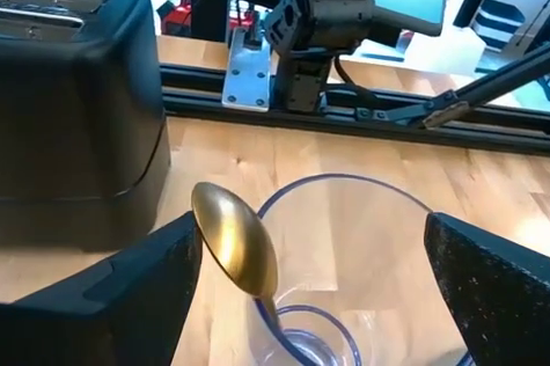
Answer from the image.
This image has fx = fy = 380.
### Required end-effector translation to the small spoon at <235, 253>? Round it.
left: 2 cm, then down: 0 cm, then back: 1 cm

